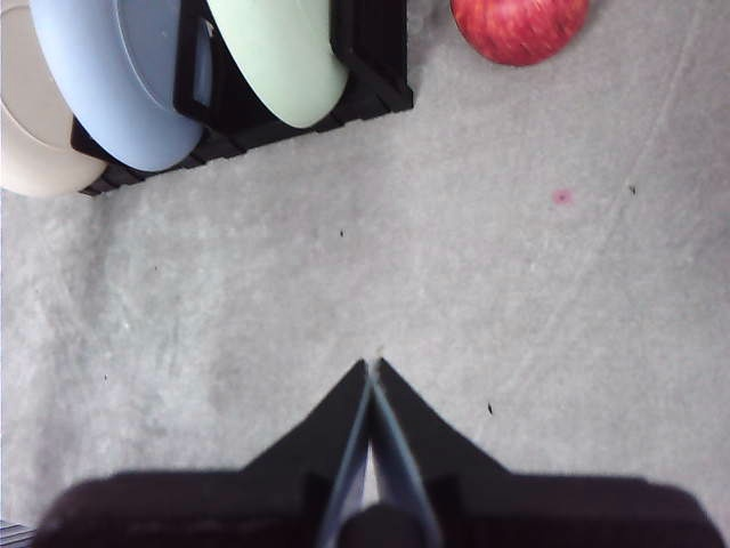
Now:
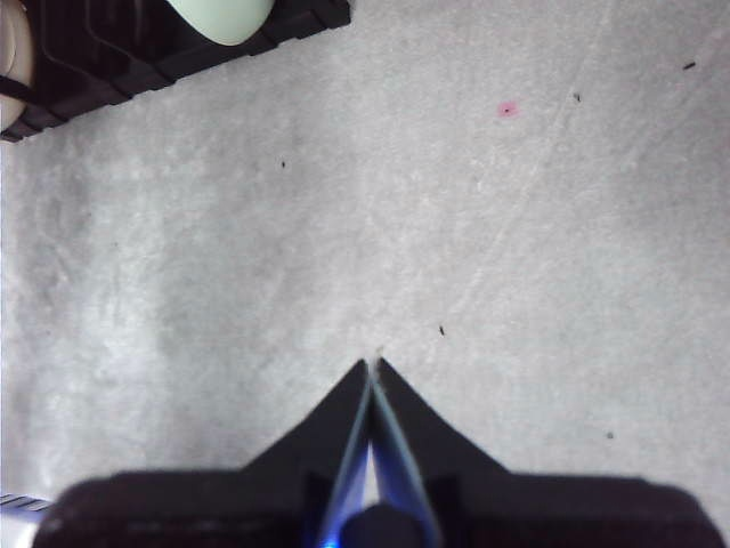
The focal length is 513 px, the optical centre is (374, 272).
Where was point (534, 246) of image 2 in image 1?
[587, 331]
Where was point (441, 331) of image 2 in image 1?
[490, 410]
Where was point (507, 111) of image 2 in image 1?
[561, 198]
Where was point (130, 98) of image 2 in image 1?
[204, 163]
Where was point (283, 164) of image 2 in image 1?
[341, 234]
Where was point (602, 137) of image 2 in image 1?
[658, 230]
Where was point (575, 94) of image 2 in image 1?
[630, 186]
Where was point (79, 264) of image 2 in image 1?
[142, 313]
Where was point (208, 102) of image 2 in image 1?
[275, 172]
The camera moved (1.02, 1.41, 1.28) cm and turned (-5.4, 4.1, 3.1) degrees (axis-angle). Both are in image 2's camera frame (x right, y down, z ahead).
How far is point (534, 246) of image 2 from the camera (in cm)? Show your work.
Same point in image 1: (587, 331)
Lens distortion: small
Corrected for the turn = (587, 331) rotated by (5.4, -4.1, -3.1) degrees = (546, 271)
Shift in y = 271 - 246 = 25 px
Pixels from centre = 271 - 272 = -1 px
Depth = (focal length * move down - pixels from centre * move ahead) / shift = (513 * 1.41 - (-1) * 1.28) / 25 = (723.33 - (-1.28)) / 25 = 724.61 / 25 = 29.0 cm
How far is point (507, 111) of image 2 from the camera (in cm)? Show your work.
Same point in image 1: (561, 198)
Lens distortion: small
Corrected for the turn = (561, 198) rotated by (5.4, -4.1, -3.1) degrees = (518, 141)
Shift in y = 141 - 111 = 30 px
Pixels from centre = 141 - 272 = -131 px
Depth = (focal length * move down - pixels from centre * move ahead) / shift = (513 * 1.41 - (-131) * 1.28) / 30 = (723.33 - (-167.68)) / 30 = 891.01 / 30 = 29.7 cm
